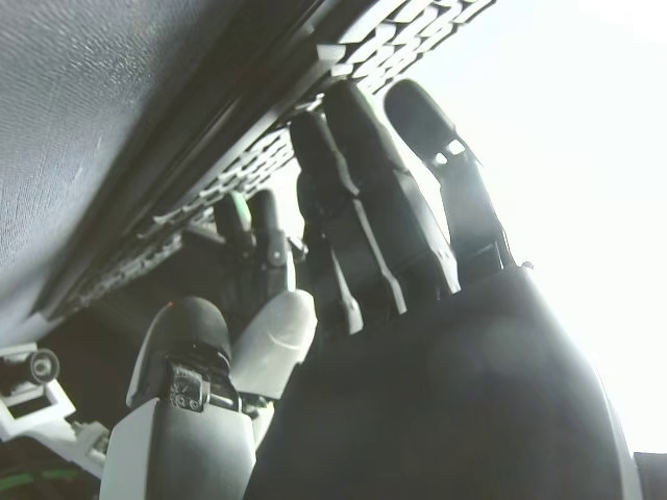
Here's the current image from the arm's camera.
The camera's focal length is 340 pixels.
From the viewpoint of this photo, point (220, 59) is 9.7 centimeters away.
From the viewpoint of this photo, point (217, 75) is 10.1 centimeters away.
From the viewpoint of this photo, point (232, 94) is 10.6 centimeters away.
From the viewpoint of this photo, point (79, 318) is 66.4 centimeters away.
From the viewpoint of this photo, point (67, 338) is 65.2 centimeters away.
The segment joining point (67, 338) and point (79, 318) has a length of 4.2 centimeters.
